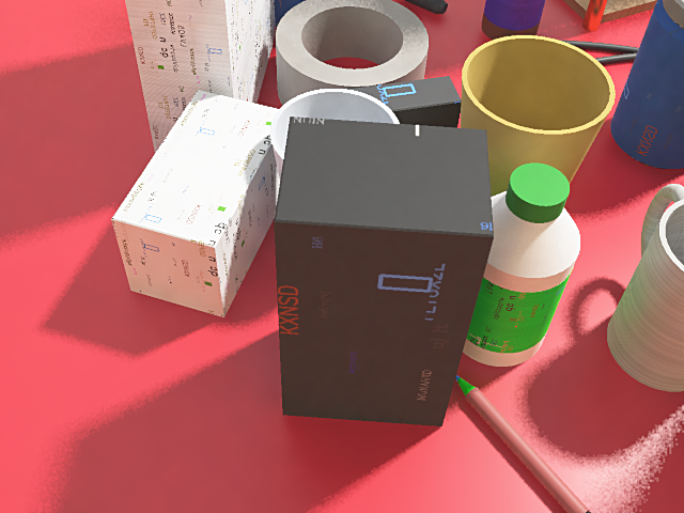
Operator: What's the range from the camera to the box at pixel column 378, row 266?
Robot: Roughly 36.0 cm from the viewpoint.
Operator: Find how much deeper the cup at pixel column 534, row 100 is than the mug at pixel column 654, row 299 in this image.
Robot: I'd say 9.5 cm.
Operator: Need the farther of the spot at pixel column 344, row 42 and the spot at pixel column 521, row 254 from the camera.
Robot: Looks like the spot at pixel column 344, row 42.
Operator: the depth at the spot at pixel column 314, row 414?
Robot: Depth: 46.8 cm.
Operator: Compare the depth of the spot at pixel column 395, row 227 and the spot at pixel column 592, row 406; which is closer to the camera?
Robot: Pretty sure it's the spot at pixel column 395, row 227.
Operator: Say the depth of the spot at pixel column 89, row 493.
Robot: 43.9 cm from the camera.
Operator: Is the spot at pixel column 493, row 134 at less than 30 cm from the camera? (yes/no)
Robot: no
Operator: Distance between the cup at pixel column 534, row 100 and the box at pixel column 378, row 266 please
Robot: It's about 24.0 cm.
